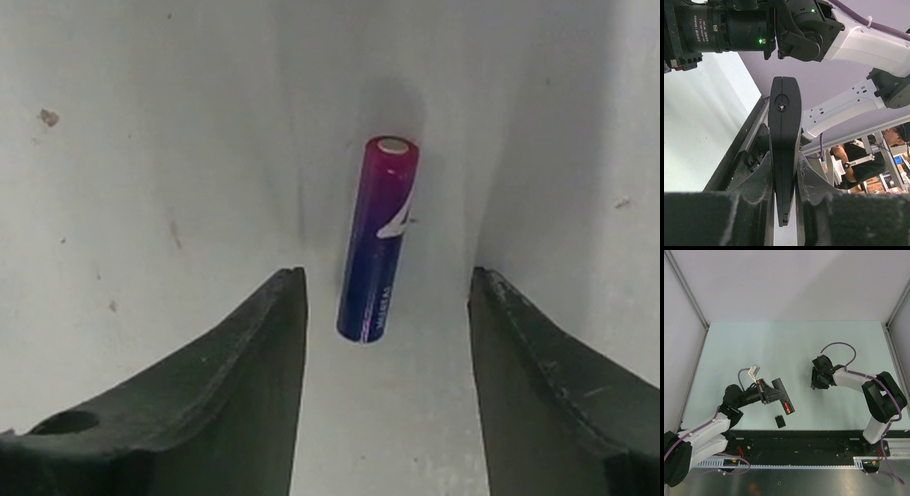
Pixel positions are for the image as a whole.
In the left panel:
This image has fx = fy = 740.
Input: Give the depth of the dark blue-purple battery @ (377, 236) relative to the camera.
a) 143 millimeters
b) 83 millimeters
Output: a
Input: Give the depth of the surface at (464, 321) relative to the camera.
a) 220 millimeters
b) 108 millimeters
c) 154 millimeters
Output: c
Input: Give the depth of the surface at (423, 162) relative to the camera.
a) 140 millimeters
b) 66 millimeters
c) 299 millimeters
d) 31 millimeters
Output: a
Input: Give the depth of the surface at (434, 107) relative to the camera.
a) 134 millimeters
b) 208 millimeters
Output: a
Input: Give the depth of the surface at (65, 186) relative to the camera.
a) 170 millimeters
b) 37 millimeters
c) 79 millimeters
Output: a
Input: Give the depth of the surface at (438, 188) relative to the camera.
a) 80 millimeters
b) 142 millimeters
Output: b
